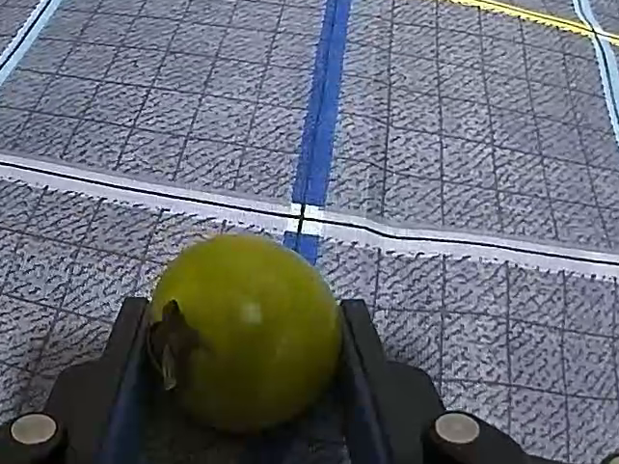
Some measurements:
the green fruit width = 1.3 in
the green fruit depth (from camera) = 3.8 in
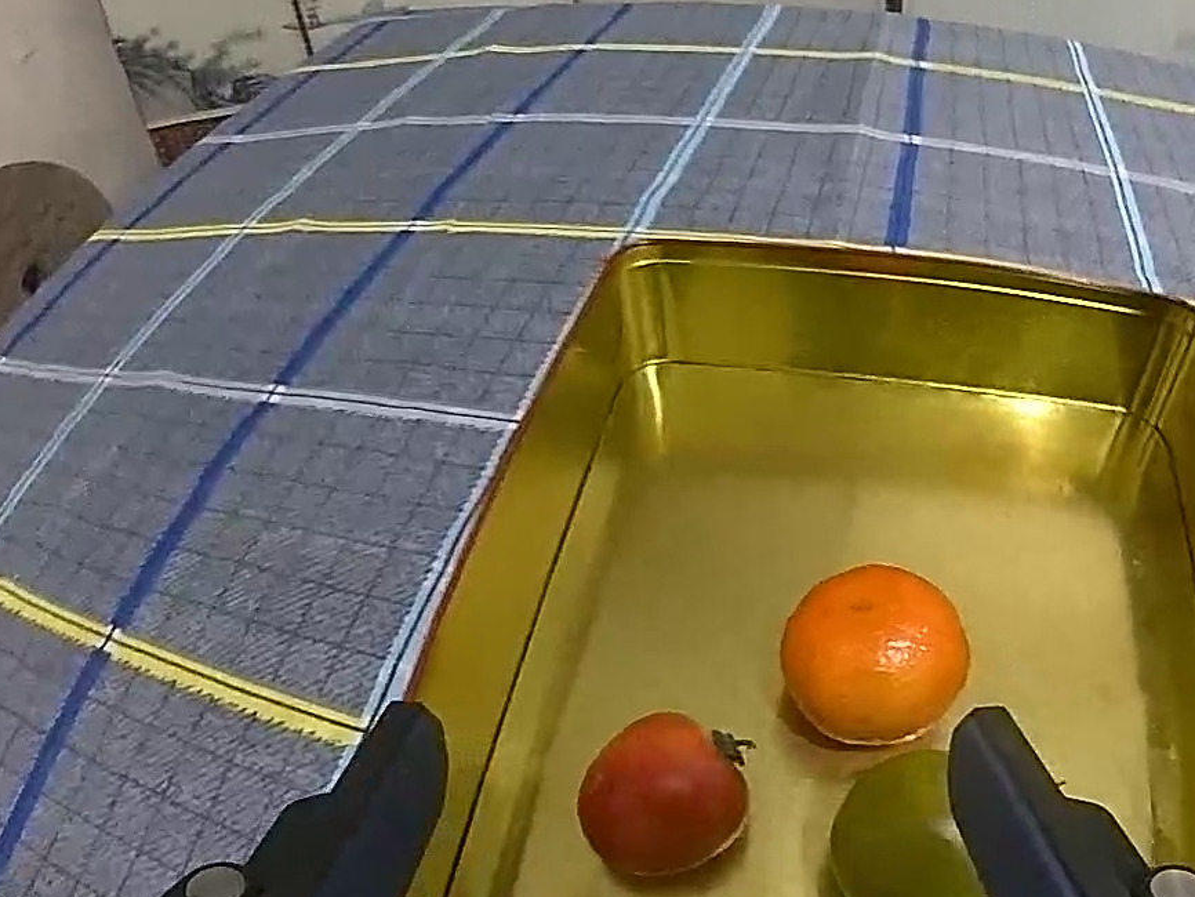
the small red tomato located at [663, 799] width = 1.3 in
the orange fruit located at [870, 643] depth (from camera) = 6.6 in
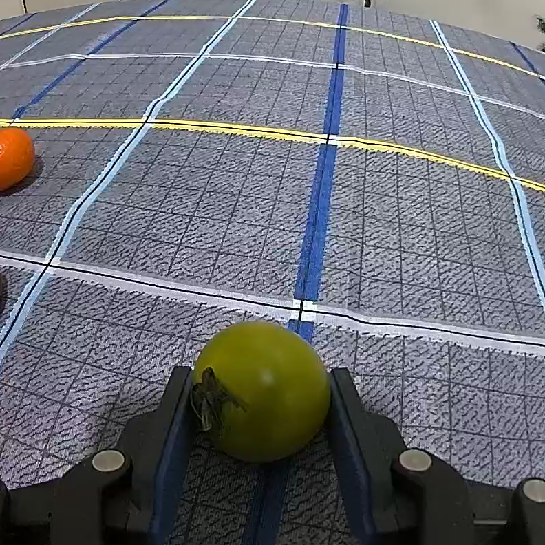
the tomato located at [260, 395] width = 1.3 in
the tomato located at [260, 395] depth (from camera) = 3.7 in
